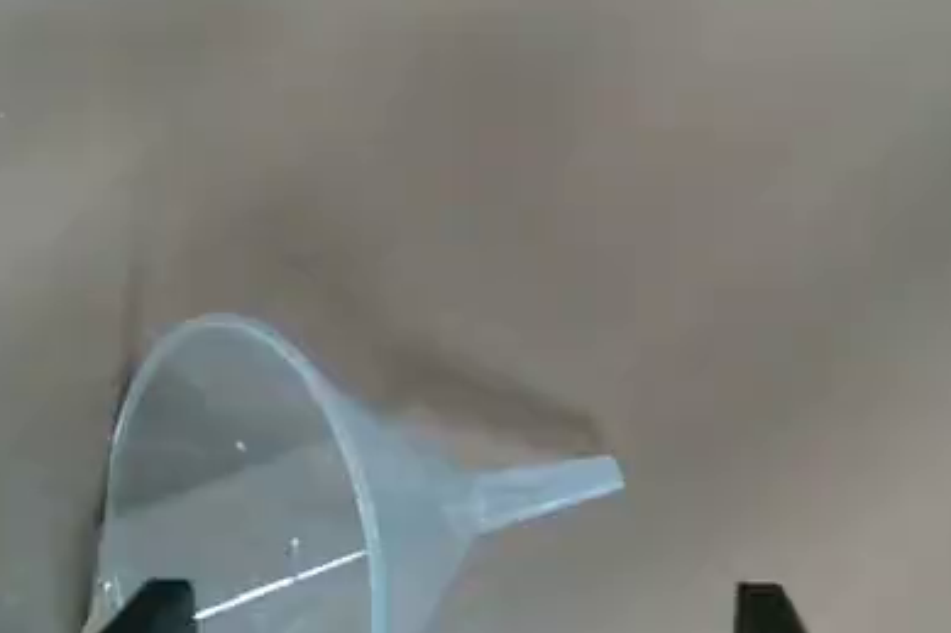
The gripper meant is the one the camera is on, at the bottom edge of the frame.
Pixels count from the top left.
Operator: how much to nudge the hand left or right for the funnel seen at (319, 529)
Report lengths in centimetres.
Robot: Left: 4.2 cm.
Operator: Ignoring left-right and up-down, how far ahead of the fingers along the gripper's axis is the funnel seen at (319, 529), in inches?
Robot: 2.7 in.
